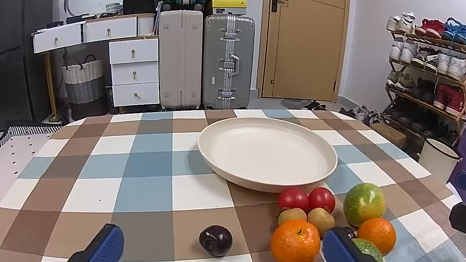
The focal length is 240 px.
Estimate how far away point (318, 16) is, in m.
2.168
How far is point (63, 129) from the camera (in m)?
0.484
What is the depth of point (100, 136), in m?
0.457
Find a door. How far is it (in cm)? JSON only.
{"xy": [306, 7], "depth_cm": 209.9}
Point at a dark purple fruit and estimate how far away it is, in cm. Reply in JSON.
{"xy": [215, 241], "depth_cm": 21.9}
